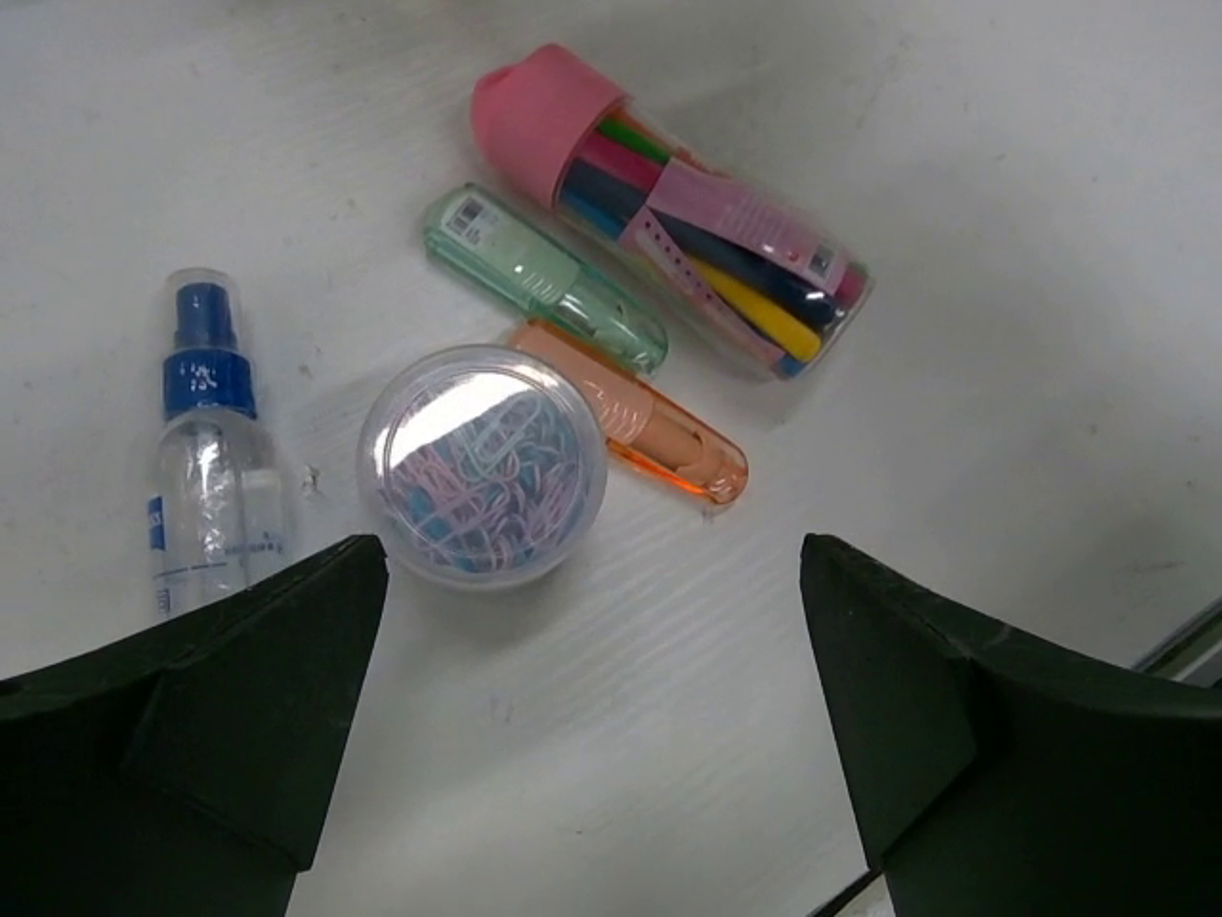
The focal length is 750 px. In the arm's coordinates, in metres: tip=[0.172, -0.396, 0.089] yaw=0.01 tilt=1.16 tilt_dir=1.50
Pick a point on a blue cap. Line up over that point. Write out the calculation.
Blue cap: pixel (205, 373)
Spot straight below the gripper: (552, 590)
Gap right in the picture ≈ -0.095 m
Gap up in the picture ≈ 0.053 m
Picture right, in the arm's axes = (cos(yaw), sin(yaw)) = (cos(0.01), sin(0.01)) = (1.000, 0.010)
Picture up, in the arm's axes = (-sin(yaw), cos(yaw)) = (-0.010, 1.000)
Move = gap right * picture right + gap up * picture up = -0.095 * (1.000, 0.010) + 0.053 * (-0.010, 1.000) = (-0.096, 0.052) m
Target = tip + move = (0.172, -0.396) + (-0.096, 0.052) = (0.076, -0.344) m
Length of the move = sqrt((-0.096)^2 + 0.052^2) = 0.109 m
Lined up to begin with (within 0.02 m)? 0.109 >= 0.02, so no
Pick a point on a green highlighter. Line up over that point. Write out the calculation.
Green highlighter: pixel (472, 230)
Spot straight below the gripper: (552, 590)
Gap right in the picture ≈ -0.028 m
Gap up in the picture ≈ 0.107 m
Picture right, in the arm's axes = (cos(yaw), sin(yaw)) = (cos(0.01), sin(0.01)) = (1.000, 0.010)
Picture up, in the arm's axes = (-sin(yaw), cos(yaw)) = (-0.010, 1.000)
Move = gap right * picture right + gap up * picture up = -0.028 * (1.000, 0.010) + 0.107 * (-0.010, 1.000) = (-0.029, 0.107) m
Target = tip + move = (0.172, -0.396) + (-0.029, 0.107) = (0.143, -0.289) m
Length of the move = sqrt((-0.029)^2 + 0.107^2) = 0.111 m
Lined up to begin with (within 0.02 m)? 0.111 >= 0.02, so no
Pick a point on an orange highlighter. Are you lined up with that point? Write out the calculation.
Orange highlighter: pixel (652, 430)
Spot straight below the gripper: (552, 590)
Gap right in the picture ≈ 0.028 m
Gap up in the picture ≈ 0.047 m
Picture right, in the arm's axes = (cos(yaw), sin(yaw)) = (cos(0.01), sin(0.01)) = (1.000, 0.010)
Picture up, in the arm's axes = (-sin(yaw), cos(yaw)) = (-0.010, 1.000)
Move = gap right * picture right + gap up * picture up = 0.028 * (1.000, 0.010) + 0.047 * (-0.010, 1.000) = (0.028, 0.047) m
Target = tip + move = (0.172, -0.396) + (0.028, 0.047) = (0.200, -0.349) m
Length of the move = sqrt(0.028^2 + 0.047^2) = 0.055 m
Lined up (within 0.02 m)? 0.055 >= 0.02, so no
